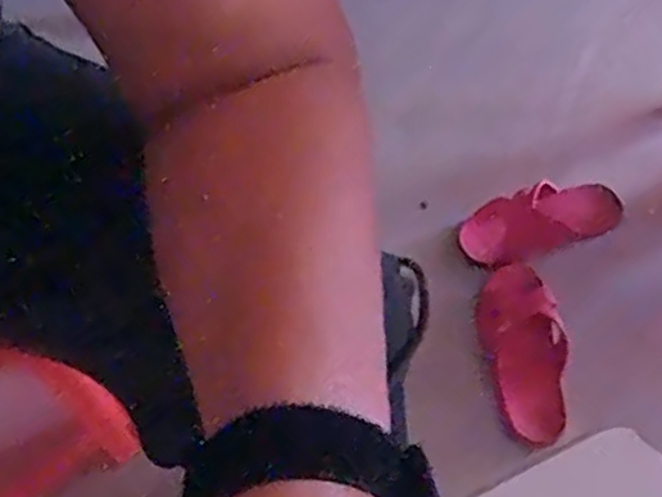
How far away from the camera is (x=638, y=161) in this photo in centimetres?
117.4

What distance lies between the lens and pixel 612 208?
0.975 m

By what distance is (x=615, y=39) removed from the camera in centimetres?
123.7

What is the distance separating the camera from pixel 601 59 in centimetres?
124.4
